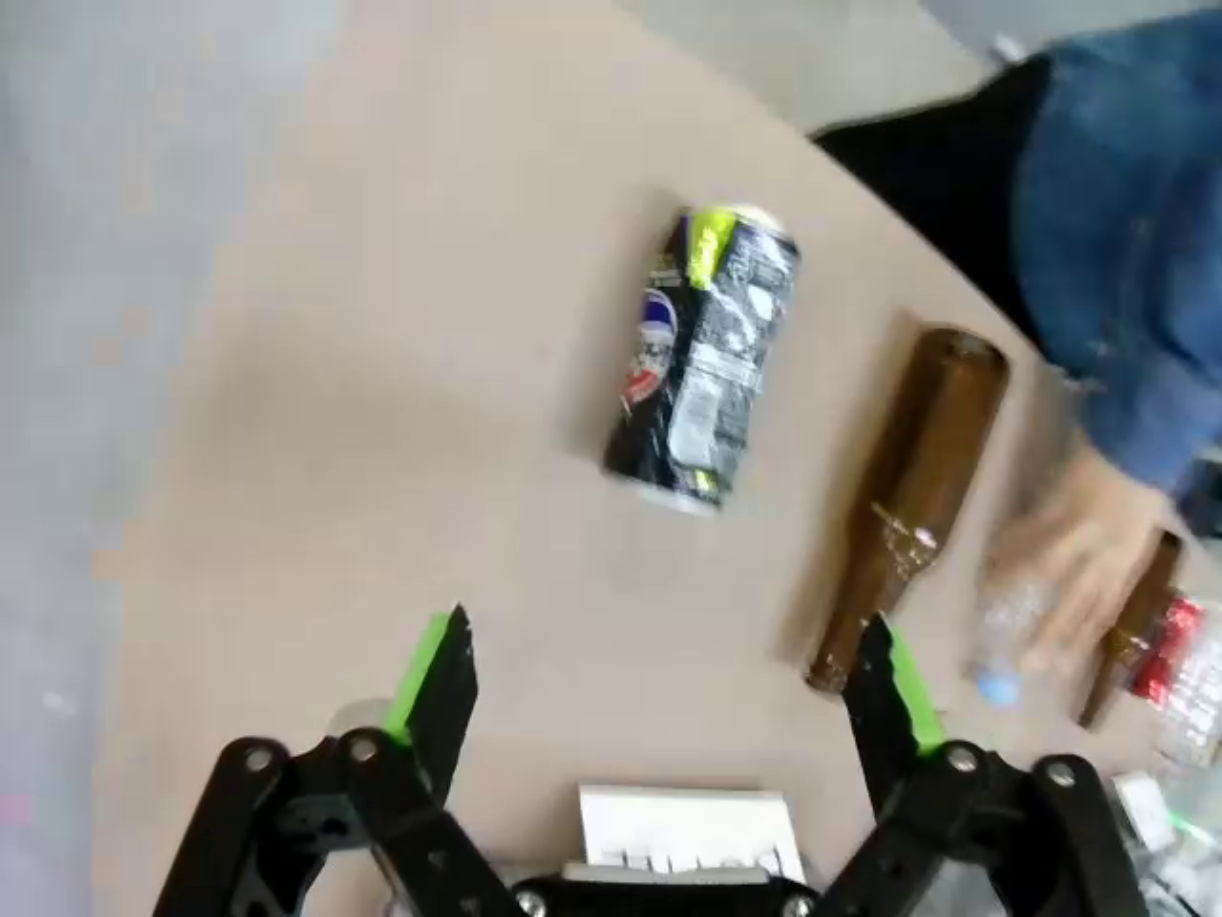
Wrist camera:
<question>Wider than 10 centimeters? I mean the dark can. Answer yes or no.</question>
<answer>no</answer>
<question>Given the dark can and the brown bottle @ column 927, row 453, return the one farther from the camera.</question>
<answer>brown bottle</answer>
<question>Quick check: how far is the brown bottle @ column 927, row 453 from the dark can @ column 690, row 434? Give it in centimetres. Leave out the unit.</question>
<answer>14.9</answer>
